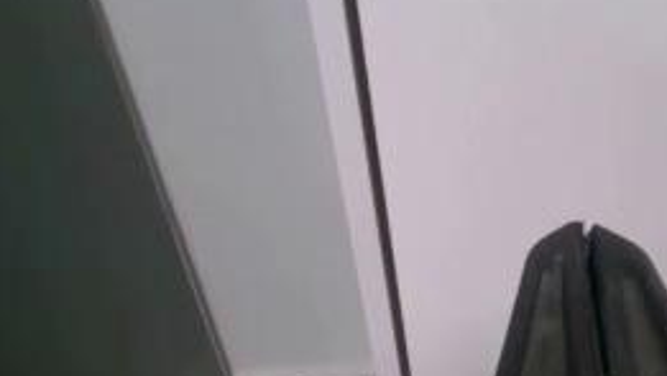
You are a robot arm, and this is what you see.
- Camera distance of point (530,65)? Roughly is fine.
- 254 mm
- What's the depth of point (494,111) in this frame? Roughly is fine.
- 264 mm
- Which object has the greater depth, point (185,136) or point (60,118)?
- Point (185,136)
- How far is point (527,108) from me, looking through this camera? Roughly is fine.
- 262 mm
- In this photo, does point (453,159) lie less than 500 mm from the point the shot was taken from? Write 1 for yes and 0 for no.
- 1
- Guess how far point (85,80) is from the lens. Roughly is fine.
- 548 mm
- From point (527,108), how far is point (185,136)? Roughly is fine.
- 392 mm
